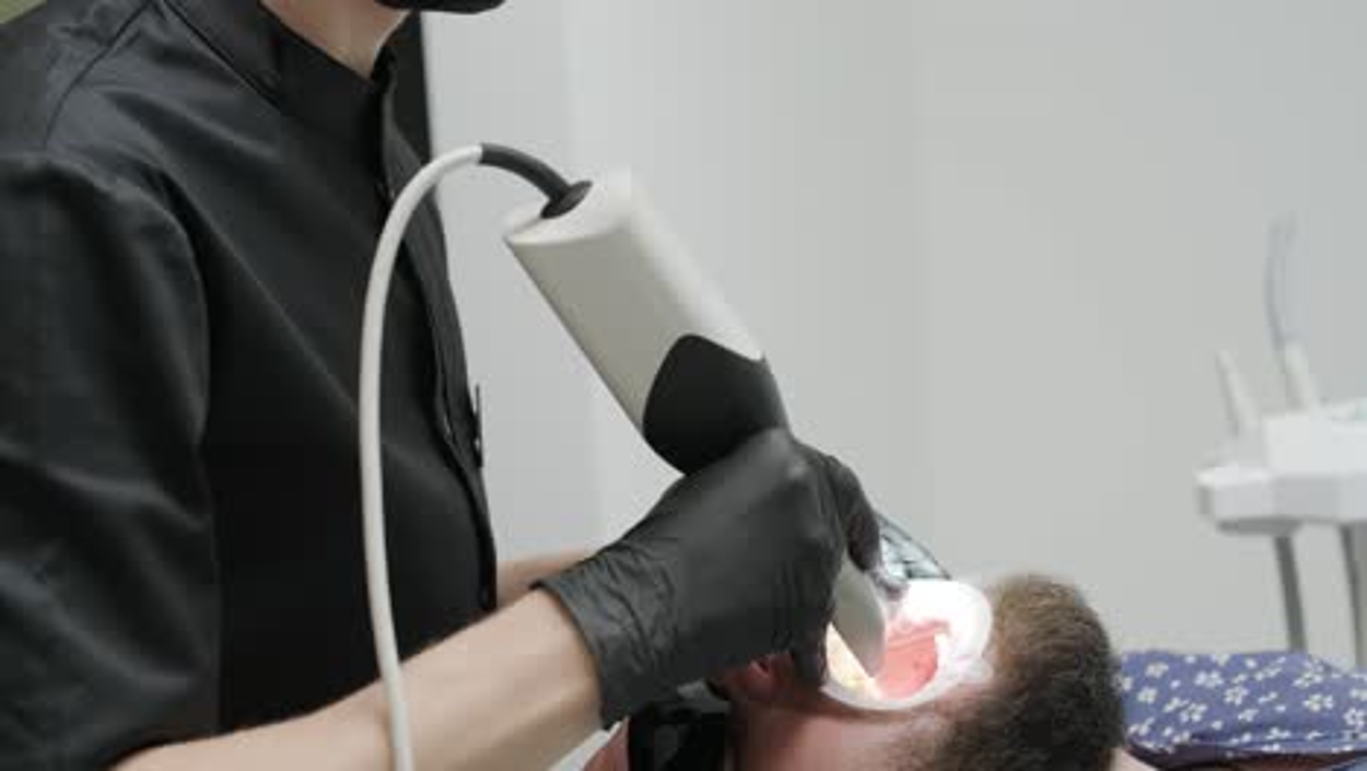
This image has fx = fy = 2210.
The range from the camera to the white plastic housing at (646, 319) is 103.0 cm.
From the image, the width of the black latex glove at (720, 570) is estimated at 10.0 cm.
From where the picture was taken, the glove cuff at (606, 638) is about 97.5 cm away.
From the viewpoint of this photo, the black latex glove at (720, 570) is 102.6 cm away.
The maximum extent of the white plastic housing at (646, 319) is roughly 26.5 cm.
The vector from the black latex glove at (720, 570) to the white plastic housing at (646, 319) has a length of 12.2 cm.
